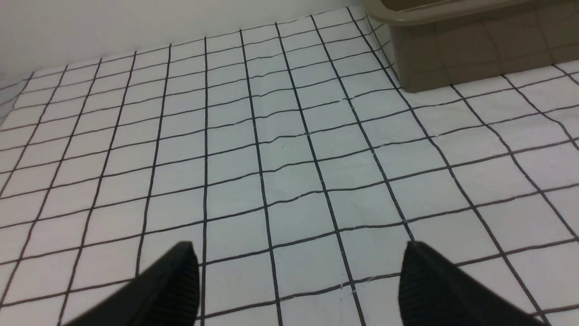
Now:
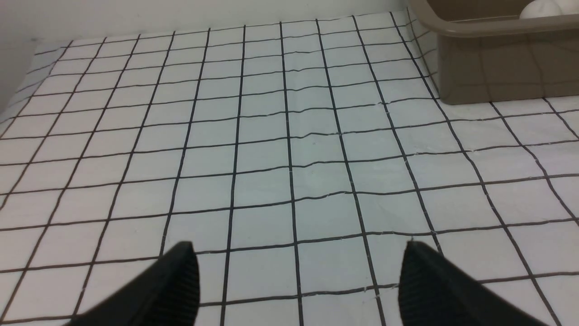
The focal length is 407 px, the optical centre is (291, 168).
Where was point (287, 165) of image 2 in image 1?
[257, 172]
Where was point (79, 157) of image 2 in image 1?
[48, 187]
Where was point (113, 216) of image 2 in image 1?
[86, 243]
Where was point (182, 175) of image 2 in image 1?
[152, 194]
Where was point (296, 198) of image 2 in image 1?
[268, 203]
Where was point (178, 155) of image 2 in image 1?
[148, 173]
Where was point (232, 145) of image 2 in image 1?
[202, 157]
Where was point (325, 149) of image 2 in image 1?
[293, 151]
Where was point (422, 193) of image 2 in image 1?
[391, 183]
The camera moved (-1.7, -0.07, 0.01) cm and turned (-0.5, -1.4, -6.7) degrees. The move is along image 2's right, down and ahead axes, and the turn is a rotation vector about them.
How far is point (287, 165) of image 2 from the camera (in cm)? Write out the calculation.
Match in image 1: (257, 172)
Lens distortion: small
Without the rotation = (257, 172) rotated by (0.5, 1.4, 6.7) degrees = (267, 165)
Parallax in x = 267 - 287 = -20 px
Pixels from centre = 267 - 291 = -24 px
Depth = (focal length × move right - pixels from centre × move ahead) / parallax = (407 × (-1.7) - (-24) × 0.01) / (-20) = (-691.9 - (-0.24)) / (-20) = -691.66 / (-20) = 34.6 cm
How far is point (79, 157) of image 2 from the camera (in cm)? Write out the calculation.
Match in image 1: (48, 187)
Lens distortion: small
Without the rotation = (48, 187) rotated by (0.5, 1.4, 6.7) degrees = (61, 156)
Parallax in x = 61 - 79 = -18 px
Pixels from centre = 61 - 291 = -230 px
Depth = (focal length × move right - pixels from centre × move ahead) / parallax = (407 × (-1.7) - (-230) × 0.01) / (-18) = (-691.9 - (-2.3)) / (-18) = -689.6 / (-18) = 38.3 cm
